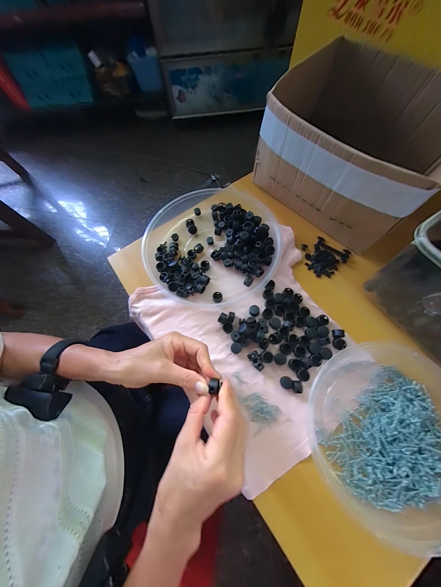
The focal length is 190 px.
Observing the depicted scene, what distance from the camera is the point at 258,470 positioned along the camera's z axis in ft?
0.82

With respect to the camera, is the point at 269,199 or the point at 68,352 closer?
the point at 68,352

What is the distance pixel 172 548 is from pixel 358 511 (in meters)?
0.20

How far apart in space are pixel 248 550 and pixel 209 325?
83.3 centimetres

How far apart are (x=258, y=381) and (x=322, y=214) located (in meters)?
0.30

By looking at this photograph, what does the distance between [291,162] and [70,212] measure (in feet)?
4.09

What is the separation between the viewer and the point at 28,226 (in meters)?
0.91

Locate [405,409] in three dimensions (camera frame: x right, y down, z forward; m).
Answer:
(0.238, 0.150, 0.247)

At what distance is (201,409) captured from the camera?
0.698ft

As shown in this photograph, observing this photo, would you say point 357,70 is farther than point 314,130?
Yes

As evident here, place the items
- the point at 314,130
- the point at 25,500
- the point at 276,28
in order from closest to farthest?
the point at 25,500 < the point at 314,130 < the point at 276,28

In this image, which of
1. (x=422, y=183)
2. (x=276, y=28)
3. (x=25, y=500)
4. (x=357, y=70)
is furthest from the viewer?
(x=276, y=28)

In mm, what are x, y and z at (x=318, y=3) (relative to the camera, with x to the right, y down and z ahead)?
(193, -572, 379)

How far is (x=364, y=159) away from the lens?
0.762 ft

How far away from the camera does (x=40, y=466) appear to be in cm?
18.8

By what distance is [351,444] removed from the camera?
250 mm

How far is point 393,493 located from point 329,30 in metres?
0.83

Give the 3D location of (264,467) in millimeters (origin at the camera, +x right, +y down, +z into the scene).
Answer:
(57, 227, 250)

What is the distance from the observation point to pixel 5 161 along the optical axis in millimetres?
1070

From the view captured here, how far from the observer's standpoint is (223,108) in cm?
114.4

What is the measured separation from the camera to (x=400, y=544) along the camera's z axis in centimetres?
19.8

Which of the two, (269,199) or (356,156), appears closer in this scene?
(356,156)

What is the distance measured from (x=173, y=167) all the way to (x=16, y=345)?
116.8cm
